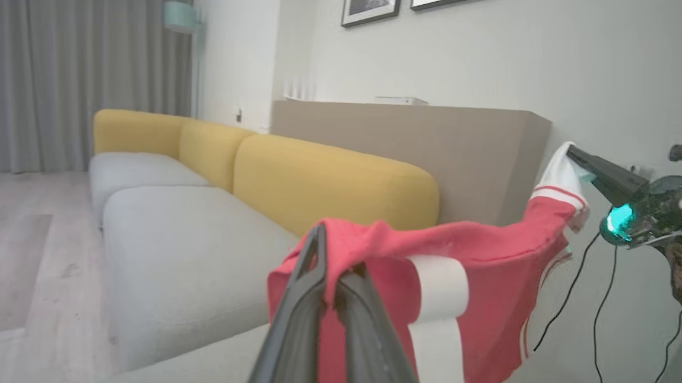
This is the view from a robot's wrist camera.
Relative to the camera, the yellow padded backrest seen at (328, 180) sits at a depth of 1.04 meters.
A straight line from point (189, 226) to the yellow padded backrest seen at (328, 180) would be 0.51 meters long.
Measured in 3D, the distance from point (343, 78) to point (384, 112) is 0.67 meters.
Of the pair point (18, 326) and point (253, 174), the one farther out is point (253, 174).
The segment joining point (18, 326) and point (174, 72) has a length of 3.04 meters.
Seen from the camera, point (343, 78) lies at a depth of 1.79 meters.
Of point (189, 226) and point (384, 112), the one with the larger depth is point (384, 112).
The z-distance from the camera to point (174, 72) is 3.18 meters.
